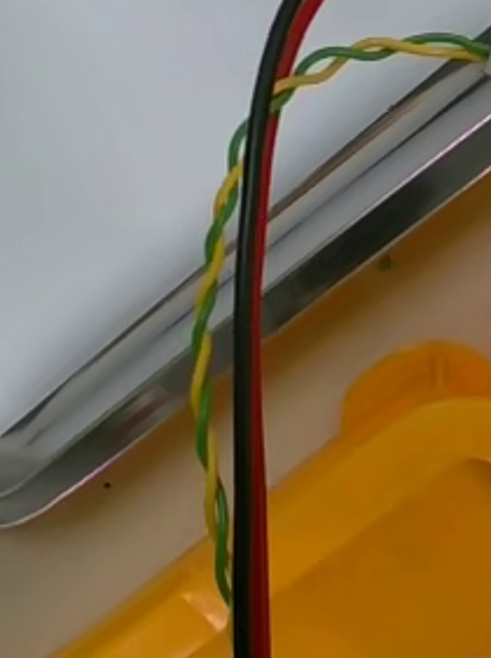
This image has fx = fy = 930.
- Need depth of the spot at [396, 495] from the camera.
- 21.0 cm.
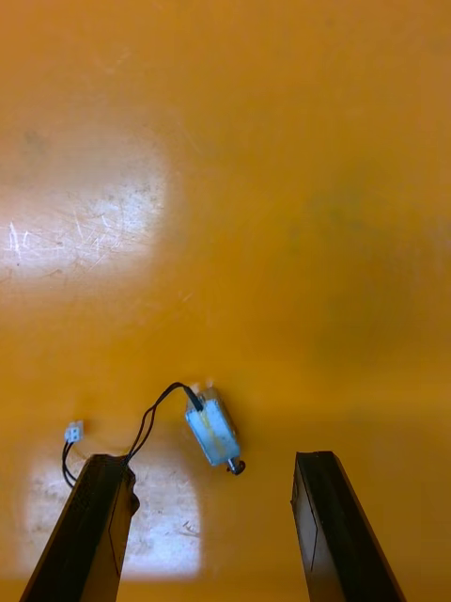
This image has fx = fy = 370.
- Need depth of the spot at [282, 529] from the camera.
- 13.0 cm.
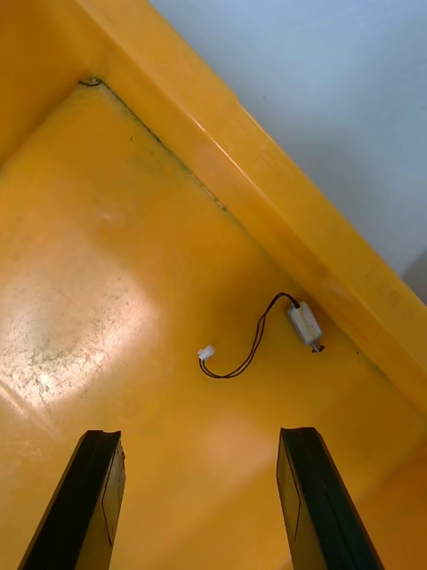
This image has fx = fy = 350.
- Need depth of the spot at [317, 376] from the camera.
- 19.0 cm.
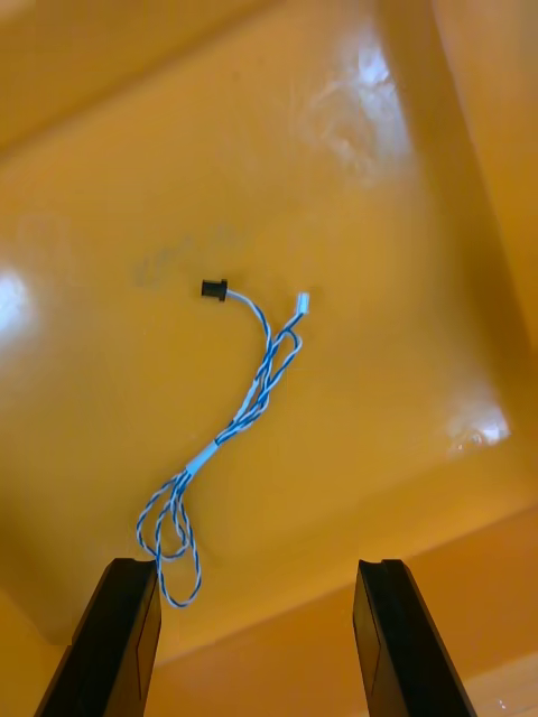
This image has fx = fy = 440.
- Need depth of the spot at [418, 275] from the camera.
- 19.8 cm.
